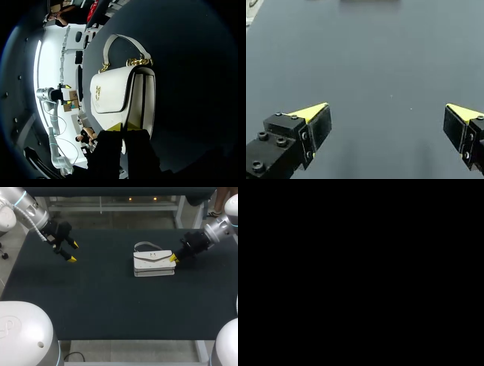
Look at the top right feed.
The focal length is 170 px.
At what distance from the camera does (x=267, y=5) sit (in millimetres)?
379

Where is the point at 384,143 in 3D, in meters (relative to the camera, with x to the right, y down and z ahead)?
(0.026, 0.081, 0.239)

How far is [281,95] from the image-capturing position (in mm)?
281

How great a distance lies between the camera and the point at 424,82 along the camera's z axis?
26.3 centimetres

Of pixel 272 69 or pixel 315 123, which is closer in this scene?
pixel 315 123

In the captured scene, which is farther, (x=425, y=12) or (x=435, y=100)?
(x=425, y=12)

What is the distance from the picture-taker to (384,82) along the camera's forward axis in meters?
0.270

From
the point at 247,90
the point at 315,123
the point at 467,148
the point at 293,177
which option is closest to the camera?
the point at 467,148

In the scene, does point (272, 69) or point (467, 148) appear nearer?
point (467, 148)

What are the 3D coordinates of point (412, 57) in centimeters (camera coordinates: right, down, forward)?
(8.2, -5.5, 27.9)

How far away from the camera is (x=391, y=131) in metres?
0.244

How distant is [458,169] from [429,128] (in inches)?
3.35

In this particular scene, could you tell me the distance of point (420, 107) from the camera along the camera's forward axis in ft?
0.820

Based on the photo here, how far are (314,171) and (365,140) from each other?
98 mm

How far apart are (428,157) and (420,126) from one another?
0.165ft

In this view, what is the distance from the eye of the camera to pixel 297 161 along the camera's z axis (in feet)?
0.259

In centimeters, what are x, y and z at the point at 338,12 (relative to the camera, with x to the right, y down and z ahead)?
(-6.0, -16.4, 33.4)

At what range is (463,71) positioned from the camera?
0.259 meters

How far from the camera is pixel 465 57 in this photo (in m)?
0.267

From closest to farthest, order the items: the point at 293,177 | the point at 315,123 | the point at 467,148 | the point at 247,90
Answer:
the point at 467,148
the point at 315,123
the point at 293,177
the point at 247,90

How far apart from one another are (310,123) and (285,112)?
0.679ft

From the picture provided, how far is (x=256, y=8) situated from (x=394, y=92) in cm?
198.5

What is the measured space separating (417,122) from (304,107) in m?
0.182
